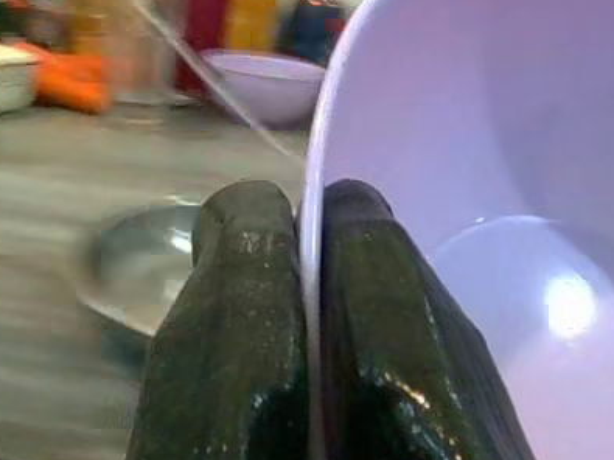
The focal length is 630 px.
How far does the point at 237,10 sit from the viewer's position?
0.765m

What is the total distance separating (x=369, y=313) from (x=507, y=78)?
0.082m

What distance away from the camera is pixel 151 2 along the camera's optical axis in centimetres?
52.9

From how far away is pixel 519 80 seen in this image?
0.129 meters

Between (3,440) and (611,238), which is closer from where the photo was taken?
(611,238)

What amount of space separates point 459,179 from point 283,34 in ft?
2.302

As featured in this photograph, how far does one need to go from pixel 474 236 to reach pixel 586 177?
0.028 metres

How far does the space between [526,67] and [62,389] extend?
7.95 inches

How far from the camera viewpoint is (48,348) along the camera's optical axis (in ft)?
0.855

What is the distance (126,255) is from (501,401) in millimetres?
269

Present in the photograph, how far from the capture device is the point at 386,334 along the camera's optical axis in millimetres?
63

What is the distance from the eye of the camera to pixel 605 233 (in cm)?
14.9

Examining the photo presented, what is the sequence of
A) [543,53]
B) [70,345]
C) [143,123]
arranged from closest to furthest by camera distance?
1. [543,53]
2. [70,345]
3. [143,123]

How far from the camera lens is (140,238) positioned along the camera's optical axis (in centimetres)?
32.5

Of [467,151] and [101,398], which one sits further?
[101,398]

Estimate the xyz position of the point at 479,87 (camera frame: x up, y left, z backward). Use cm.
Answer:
(2.8, -3.4, -12.7)

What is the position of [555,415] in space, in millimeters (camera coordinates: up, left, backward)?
(-37, -50, -133)

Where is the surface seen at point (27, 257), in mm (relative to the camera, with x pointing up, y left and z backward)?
(-15, 152, -329)

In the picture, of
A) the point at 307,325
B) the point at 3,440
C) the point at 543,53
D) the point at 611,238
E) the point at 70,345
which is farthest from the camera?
the point at 70,345

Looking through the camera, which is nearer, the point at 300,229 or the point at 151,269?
the point at 300,229

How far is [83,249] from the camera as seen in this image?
0.282m

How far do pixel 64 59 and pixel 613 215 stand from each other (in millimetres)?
709

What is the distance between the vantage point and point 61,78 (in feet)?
2.068
